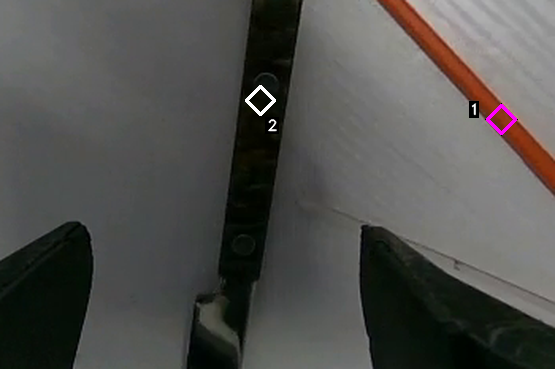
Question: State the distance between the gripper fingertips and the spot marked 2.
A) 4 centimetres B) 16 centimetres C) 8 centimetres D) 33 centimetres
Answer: A

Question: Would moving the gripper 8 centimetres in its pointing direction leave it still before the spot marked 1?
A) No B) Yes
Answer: A

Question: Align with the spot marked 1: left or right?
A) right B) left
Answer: A

